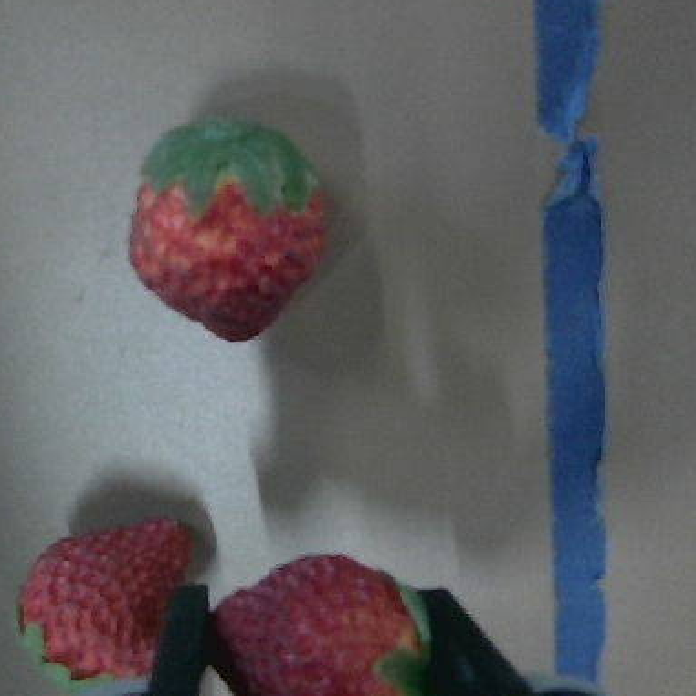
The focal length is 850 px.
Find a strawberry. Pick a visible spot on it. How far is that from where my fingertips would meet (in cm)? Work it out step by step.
Where the fingertips would meet: pixel (313, 637), depth ~ 16.0 cm
Strawberry: pixel (229, 229), depth ~ 12.3 cm
Forward = object depth - fingertip depth = 12.3 - 16.0 = -3.7 cm
Right of the fingertips ~ -1.5 cm
Down from the fingertips ~ -7.3 cm
Distance = sqrt(forward**2 + right**2 + down**2) = sqrt((-3.7)**2 + (-1.5)**2 + (-7.3)**2) = 8.3 cm
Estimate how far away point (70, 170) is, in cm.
15.6
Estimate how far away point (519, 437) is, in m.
0.155
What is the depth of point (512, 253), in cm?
14.4
